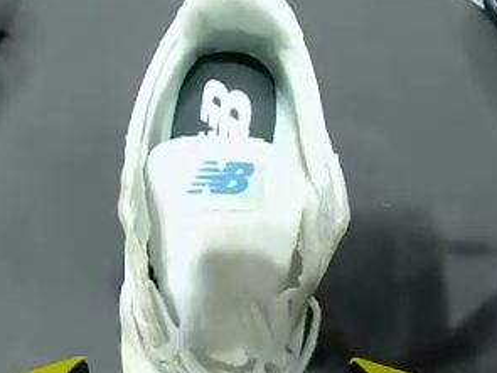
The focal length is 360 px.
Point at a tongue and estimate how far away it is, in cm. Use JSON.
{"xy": [224, 196], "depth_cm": 14.4}
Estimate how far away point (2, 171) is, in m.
0.228
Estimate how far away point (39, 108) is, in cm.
23.1
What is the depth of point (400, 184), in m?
0.241
